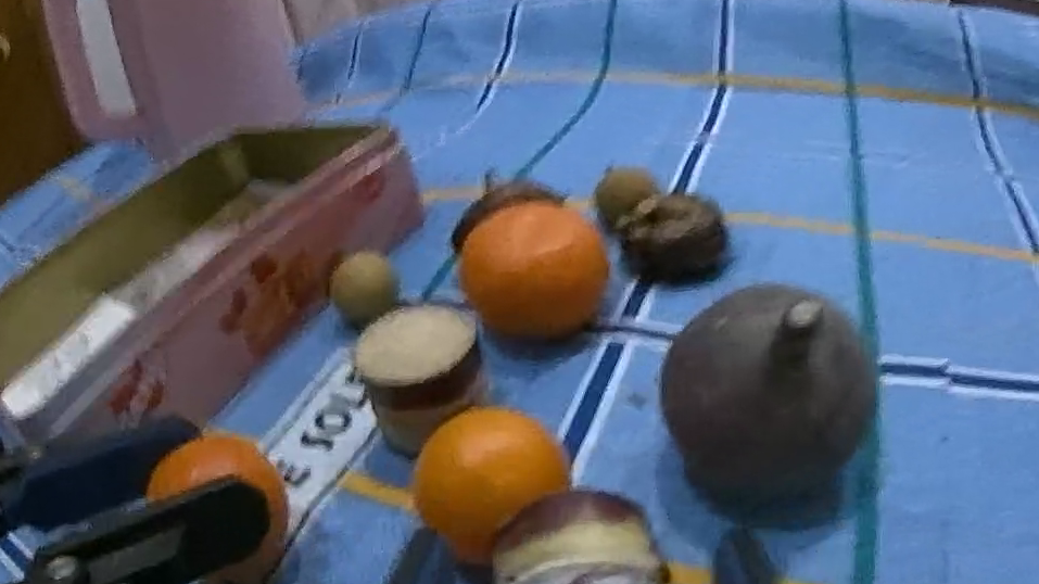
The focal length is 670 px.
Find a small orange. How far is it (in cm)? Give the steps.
Position in the image: (533, 270)
Opposite edges: (459, 270), (609, 270)
Apparent size = 609 − 459 = 150 px
Real size ≈ 4.6 cm
Depth = focal length × real size ÷ apparent size = 670 × 4.6 ÷ 150 = 20.5 cm
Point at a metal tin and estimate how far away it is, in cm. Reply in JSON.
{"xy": [190, 280], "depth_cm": 19.3}
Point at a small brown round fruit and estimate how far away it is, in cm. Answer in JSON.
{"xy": [365, 286], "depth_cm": 22.5}
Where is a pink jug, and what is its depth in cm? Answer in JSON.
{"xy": [195, 11], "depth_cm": 37.3}
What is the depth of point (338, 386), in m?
0.208
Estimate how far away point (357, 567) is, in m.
0.154
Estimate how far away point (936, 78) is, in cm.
31.8
